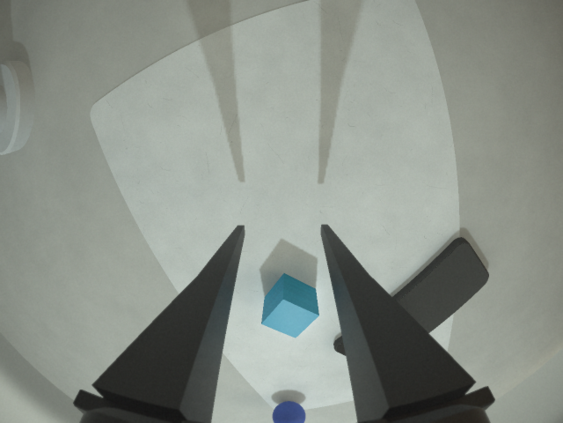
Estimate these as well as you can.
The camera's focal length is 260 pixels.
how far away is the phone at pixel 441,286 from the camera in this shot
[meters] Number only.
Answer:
0.187
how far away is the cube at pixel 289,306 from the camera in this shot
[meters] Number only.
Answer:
0.166
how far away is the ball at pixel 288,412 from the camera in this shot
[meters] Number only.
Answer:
0.247
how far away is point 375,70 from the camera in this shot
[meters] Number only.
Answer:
0.135
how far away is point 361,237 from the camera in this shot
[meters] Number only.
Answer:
0.178
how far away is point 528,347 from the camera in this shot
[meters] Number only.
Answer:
0.264
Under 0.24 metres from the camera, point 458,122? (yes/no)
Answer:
yes
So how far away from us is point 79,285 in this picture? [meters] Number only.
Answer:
0.213
